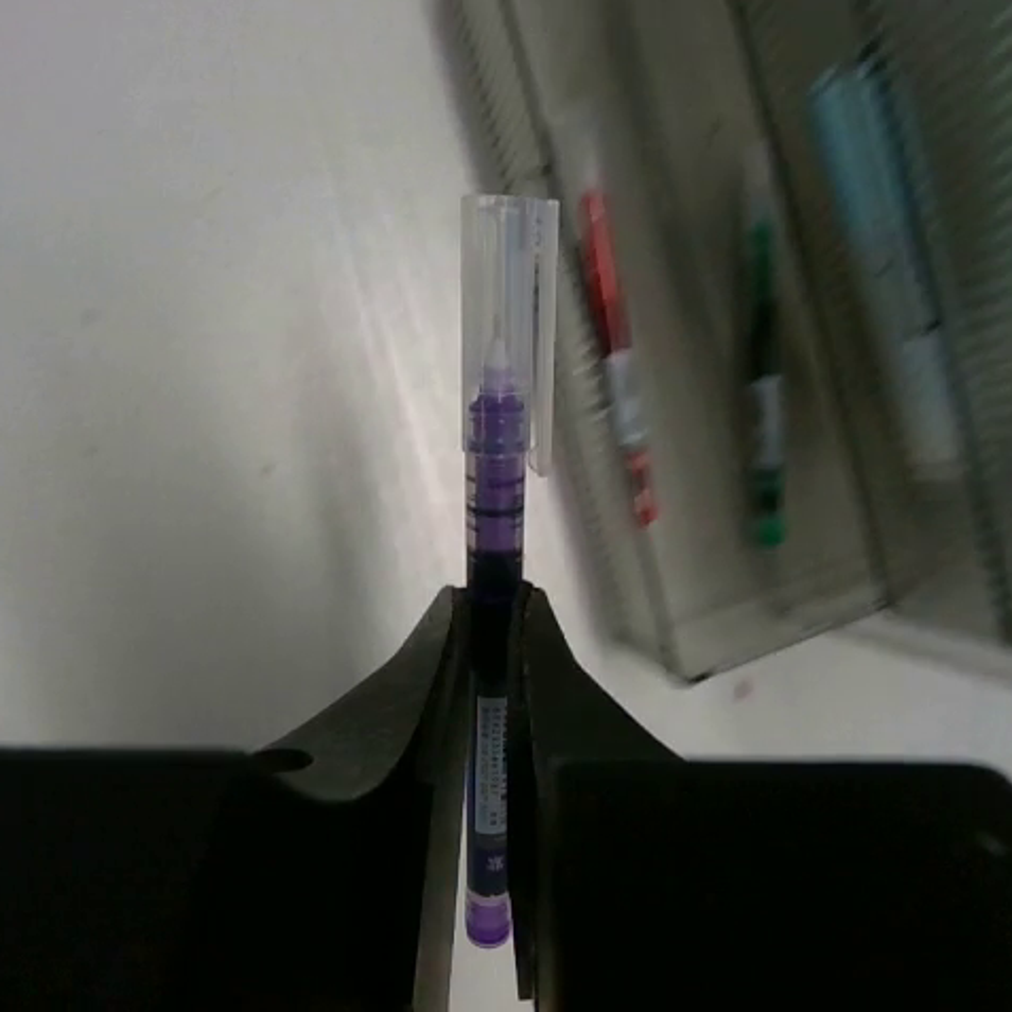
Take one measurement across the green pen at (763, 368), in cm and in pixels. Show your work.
Physical span ≈ 14.8 cm
Opposite edges: (758, 147), (768, 548)
Span in the image = √((768 - 758)² + (548 - 147)²) = 401 px
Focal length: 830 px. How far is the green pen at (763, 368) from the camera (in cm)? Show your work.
Distance from the camera = focal length · physical span / span in the image = 830 · 14.8 / 401 = 30.6 cm
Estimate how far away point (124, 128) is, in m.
0.257
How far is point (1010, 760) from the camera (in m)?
0.337
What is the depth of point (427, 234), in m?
0.280
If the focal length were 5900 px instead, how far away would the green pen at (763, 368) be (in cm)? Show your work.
Distance from the camera = focal length · physical span / span in the image = 5900 · 14.8 / 401 = 217.8 cm
